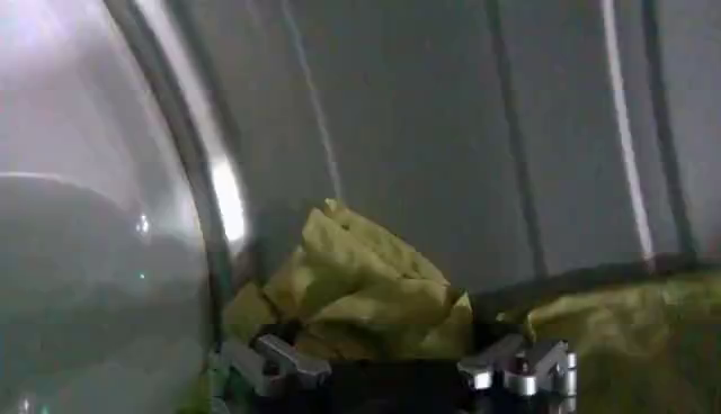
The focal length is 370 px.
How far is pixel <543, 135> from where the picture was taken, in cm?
14.6 cm

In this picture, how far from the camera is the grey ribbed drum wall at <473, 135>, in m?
0.154 m

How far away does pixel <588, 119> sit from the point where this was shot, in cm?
14.1 cm

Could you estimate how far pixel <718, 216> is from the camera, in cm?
13.4 cm

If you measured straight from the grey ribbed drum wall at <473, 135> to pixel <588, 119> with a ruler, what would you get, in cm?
4.2 cm

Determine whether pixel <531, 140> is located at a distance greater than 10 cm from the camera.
yes

